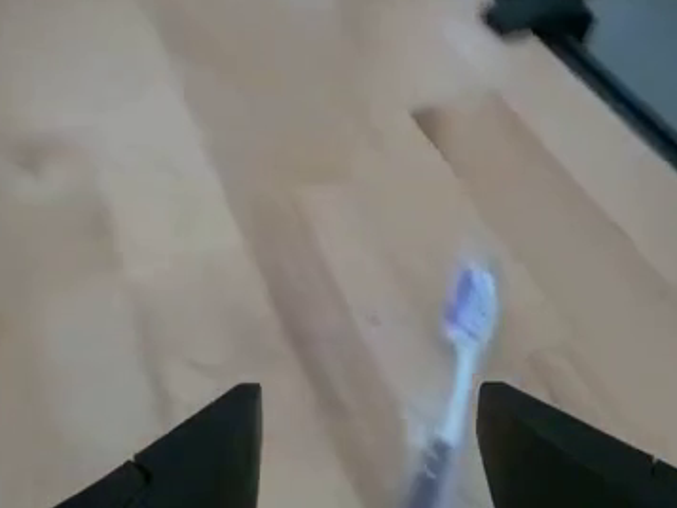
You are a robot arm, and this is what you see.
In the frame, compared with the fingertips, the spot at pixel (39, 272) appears higher.
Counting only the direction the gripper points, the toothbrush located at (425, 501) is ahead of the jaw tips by 5 cm.
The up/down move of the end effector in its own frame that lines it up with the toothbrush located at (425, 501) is 6 cm down.
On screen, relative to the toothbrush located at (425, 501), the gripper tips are higher.
